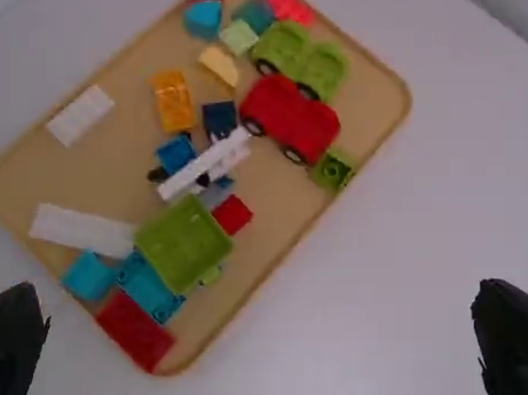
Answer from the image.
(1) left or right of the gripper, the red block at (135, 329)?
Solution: left
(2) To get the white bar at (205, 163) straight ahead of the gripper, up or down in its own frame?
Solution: down
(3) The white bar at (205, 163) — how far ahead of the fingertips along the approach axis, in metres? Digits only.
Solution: 0.283
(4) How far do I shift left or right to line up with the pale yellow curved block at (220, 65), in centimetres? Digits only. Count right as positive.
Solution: -3.8
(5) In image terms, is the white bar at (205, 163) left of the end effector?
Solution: Yes
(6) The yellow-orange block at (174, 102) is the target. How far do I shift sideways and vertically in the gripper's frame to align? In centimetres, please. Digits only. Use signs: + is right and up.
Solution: [-8.2, -8.3]
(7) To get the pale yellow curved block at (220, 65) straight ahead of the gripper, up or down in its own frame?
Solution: down
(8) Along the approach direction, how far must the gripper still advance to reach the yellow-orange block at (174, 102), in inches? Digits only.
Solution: 13.4
